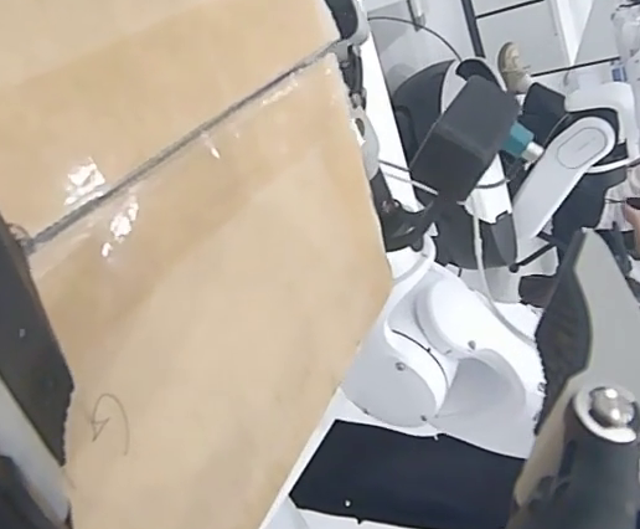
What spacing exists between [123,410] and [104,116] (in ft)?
0.25

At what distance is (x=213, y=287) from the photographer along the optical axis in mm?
184

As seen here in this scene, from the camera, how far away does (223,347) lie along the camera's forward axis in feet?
0.61

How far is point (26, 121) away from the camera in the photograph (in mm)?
130

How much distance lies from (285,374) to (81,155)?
0.11 m

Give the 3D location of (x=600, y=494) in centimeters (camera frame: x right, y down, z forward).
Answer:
(3.4, 2.8, 7.6)

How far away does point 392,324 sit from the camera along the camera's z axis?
37.3 centimetres

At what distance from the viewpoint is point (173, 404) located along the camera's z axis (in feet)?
0.56

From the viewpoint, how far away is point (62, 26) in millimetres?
138

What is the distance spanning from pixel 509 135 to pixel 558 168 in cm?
179.0

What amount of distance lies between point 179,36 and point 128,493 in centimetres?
13.0

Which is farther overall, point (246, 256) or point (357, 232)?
point (357, 232)

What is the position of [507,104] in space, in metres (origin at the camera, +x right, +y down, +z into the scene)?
(0.092, -0.078, 0.290)

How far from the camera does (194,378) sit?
176 mm

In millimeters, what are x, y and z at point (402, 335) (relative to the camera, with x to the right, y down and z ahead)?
(51, 43, 375)

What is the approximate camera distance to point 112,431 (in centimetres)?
15.1

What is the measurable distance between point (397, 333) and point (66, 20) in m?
0.28

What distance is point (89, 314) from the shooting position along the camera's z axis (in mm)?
146

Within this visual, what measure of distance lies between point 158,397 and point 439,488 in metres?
0.87
